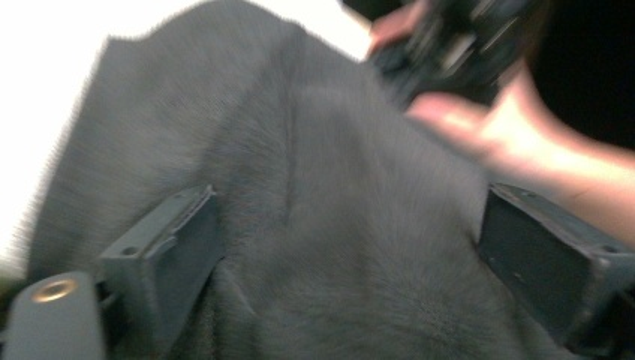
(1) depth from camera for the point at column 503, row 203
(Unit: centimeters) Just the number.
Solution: 8.6
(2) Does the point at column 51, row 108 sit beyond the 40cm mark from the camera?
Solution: Nope
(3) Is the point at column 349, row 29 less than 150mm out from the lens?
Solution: Nope
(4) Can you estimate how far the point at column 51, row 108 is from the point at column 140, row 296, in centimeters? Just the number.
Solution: 19.2
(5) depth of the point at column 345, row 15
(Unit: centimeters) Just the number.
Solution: 35.4
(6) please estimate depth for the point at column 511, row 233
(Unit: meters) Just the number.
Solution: 0.084
